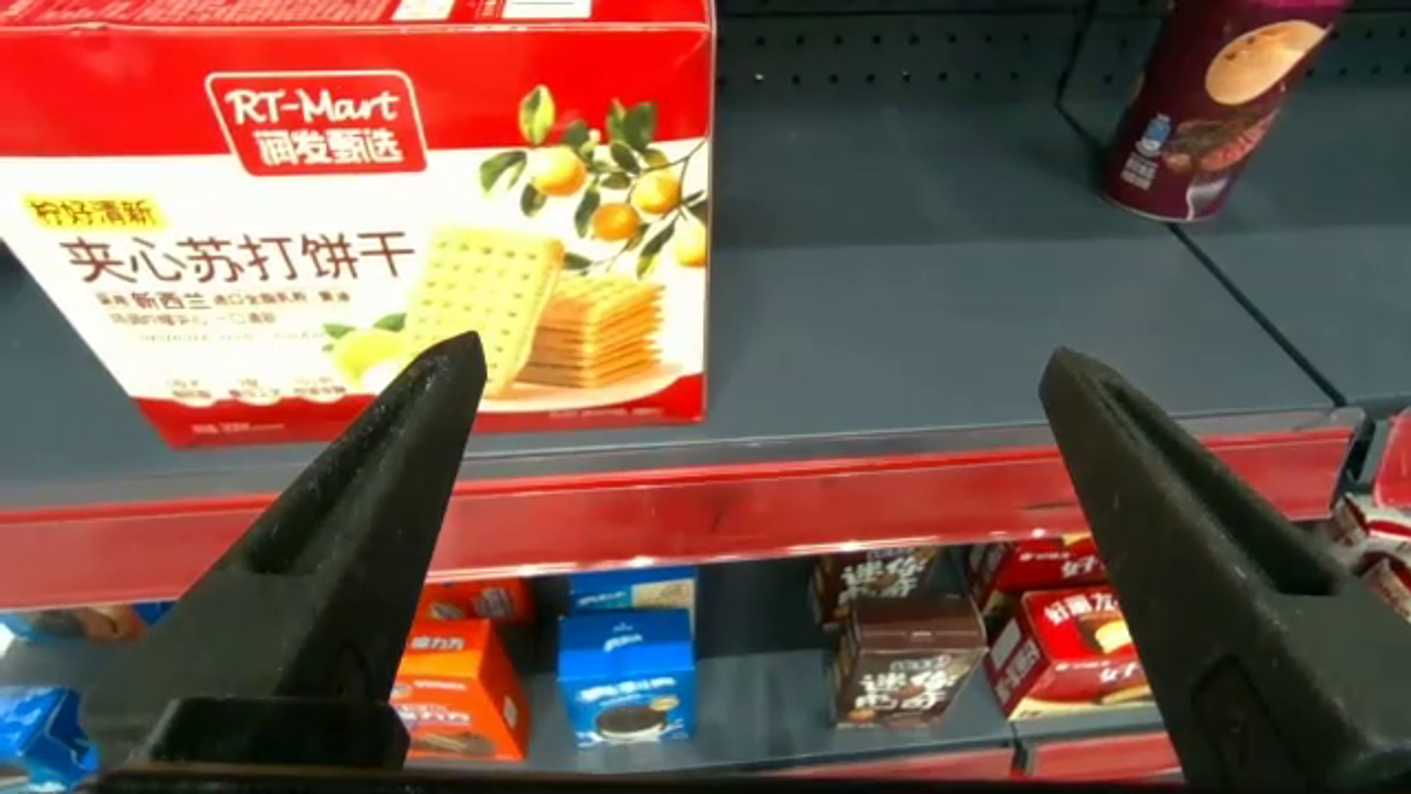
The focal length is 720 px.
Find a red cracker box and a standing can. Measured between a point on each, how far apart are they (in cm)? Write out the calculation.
Red cracker box: pixel (362, 210), depth ≈ 19.6 cm
Standing can: pixel (1202, 100), depth ≈ 34.1 cm
Gap across the image ≈ 34.4 cm
Depth gap = 34.1 - 19.6 = 14.5 cm
Total distance = √(gap across the image² + depth gap²) = √(34.4² + 14.5²) = 37.3 cm
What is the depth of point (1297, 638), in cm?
7.2
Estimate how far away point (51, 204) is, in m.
0.187
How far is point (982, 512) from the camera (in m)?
0.274
